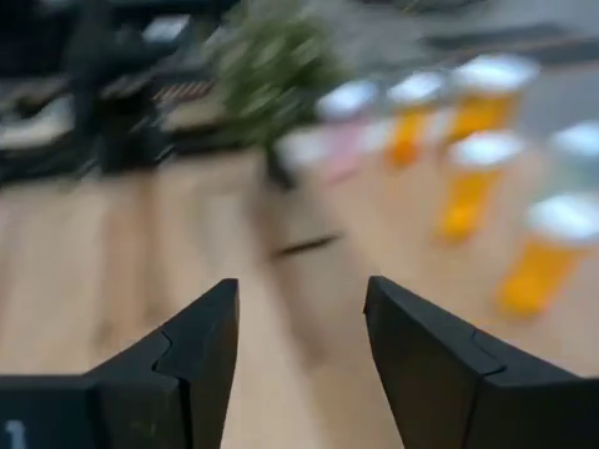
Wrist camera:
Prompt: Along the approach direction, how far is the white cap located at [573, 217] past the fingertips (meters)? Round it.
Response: 0.07

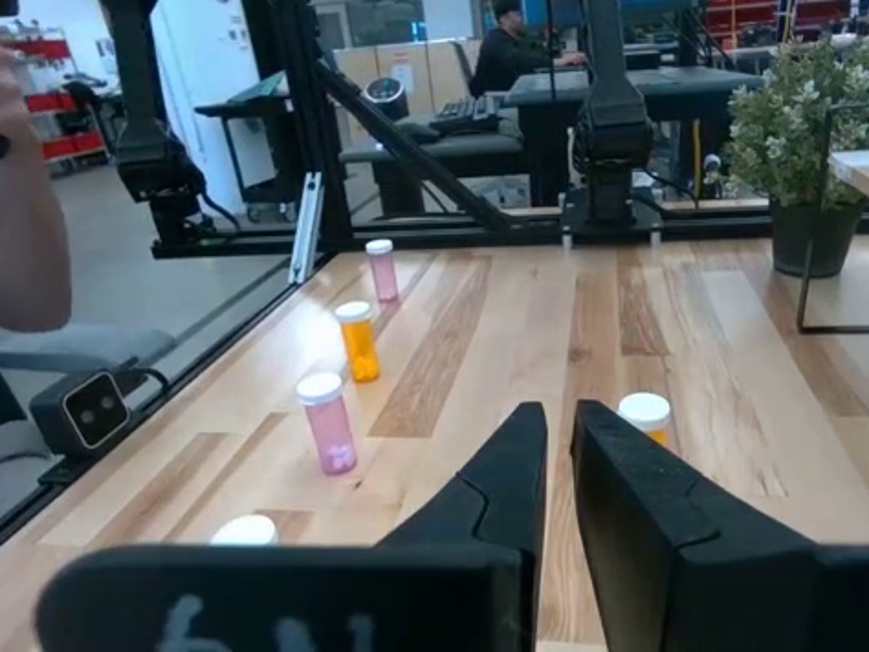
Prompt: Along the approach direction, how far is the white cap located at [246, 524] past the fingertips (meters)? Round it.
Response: 0.12

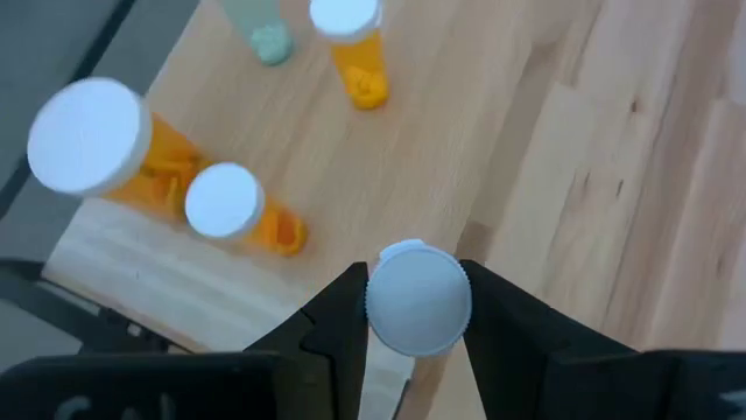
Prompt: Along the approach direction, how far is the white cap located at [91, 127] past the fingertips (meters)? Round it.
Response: 0.04

